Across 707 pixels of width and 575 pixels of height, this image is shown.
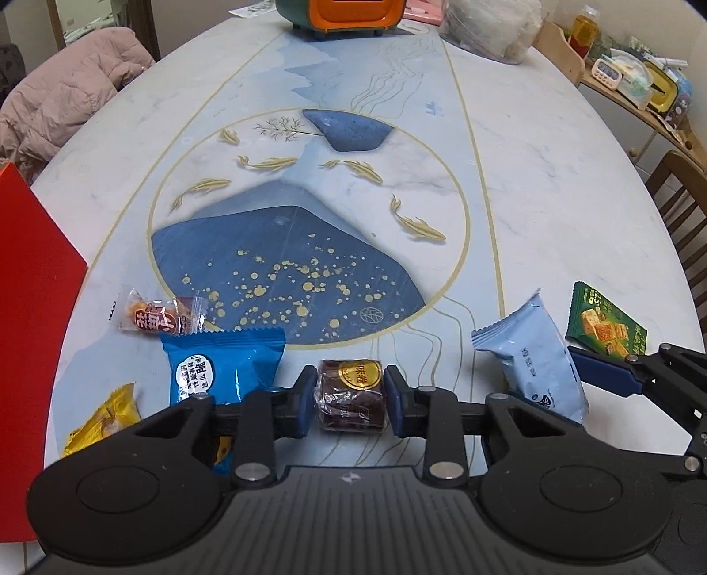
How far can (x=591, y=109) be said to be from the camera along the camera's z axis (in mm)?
435

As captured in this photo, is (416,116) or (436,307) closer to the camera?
(436,307)

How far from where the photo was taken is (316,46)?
15.62 inches

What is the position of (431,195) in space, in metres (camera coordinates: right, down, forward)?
(0.063, -0.077, 0.245)

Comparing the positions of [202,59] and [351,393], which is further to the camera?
[202,59]

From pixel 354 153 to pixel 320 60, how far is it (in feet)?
0.745

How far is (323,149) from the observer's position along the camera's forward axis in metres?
0.261

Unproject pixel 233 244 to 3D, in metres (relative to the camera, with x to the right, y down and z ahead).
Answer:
(-0.076, -0.033, 0.207)

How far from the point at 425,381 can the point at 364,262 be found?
3.26 inches

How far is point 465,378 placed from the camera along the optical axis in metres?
0.176

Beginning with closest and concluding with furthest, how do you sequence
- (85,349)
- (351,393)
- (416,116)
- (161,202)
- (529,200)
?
(351,393), (85,349), (161,202), (529,200), (416,116)

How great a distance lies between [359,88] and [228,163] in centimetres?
18.8

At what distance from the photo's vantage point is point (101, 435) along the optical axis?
109 millimetres

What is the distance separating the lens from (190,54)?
0.381m

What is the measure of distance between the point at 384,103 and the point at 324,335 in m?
0.267

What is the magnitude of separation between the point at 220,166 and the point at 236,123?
0.229 feet

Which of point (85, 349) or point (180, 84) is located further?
point (180, 84)

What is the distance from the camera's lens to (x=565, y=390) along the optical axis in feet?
0.479

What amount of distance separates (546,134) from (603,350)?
296mm

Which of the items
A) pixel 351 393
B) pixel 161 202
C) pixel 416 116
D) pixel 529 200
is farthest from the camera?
pixel 416 116

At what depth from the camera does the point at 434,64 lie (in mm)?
396

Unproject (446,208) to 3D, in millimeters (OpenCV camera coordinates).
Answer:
(73, -65, 239)

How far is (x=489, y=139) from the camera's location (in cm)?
30.0
